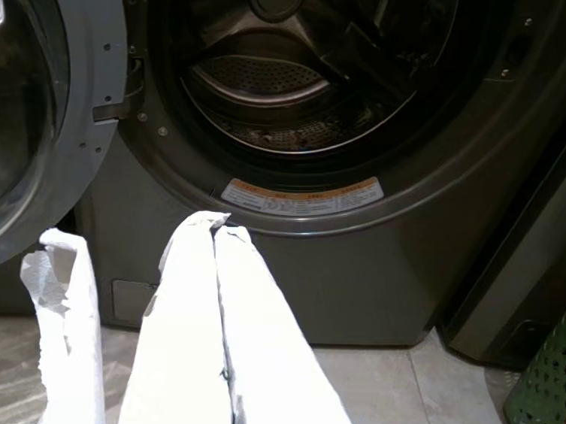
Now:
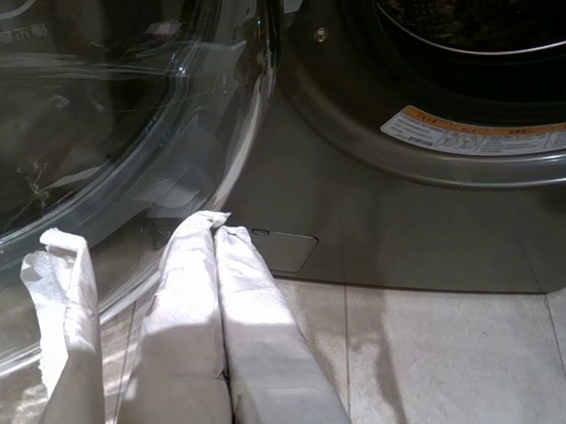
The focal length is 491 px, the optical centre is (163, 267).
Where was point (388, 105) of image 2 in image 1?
[220, 179]
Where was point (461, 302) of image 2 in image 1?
[337, 355]
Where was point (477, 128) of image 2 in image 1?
[285, 194]
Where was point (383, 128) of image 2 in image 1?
[223, 196]
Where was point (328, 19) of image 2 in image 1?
[165, 121]
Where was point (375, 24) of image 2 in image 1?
[192, 122]
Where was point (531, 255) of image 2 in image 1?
[371, 303]
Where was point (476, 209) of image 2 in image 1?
[306, 257]
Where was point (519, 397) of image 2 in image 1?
out of view
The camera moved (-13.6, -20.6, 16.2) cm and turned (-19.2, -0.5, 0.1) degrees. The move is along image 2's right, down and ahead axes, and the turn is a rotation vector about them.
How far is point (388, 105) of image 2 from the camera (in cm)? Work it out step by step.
Same point in image 1: (220, 179)
Lens distortion: small
Without the rotation = (220, 179) rotated by (19.2, 0.5, -0.1) degrees = (232, -10)
Parallax in x = 232 - 388 = -156 px
Pixels from centre = 232 - 163 = 69 px
Depth = (focal length × move right - pixels from centre × move ahead) / parallax = (491 × (-13.6) - 69 × 16.2) / (-156) = (-6677.6 - 1117.8) / (-156) = -7795.4 / (-156) = 50.0 cm
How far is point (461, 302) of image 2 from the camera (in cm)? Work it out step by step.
Same point in image 1: (337, 355)
Lens distortion: small
Without the rotation = (337, 355) rotated by (19.2, 0.5, -0.1) degrees = (341, 189)
Parallax in x = 341 - 461 = -120 px
Pixels from centre = 341 - 163 = 178 px
Depth = (focal length × move right - pixels from centre × move ahead) / parallax = (491 × (-13.6) - 178 × 16.2) / (-120) = (-6677.6 - 2883.6) / (-120) = -9561.2 / (-120) = 79.7 cm
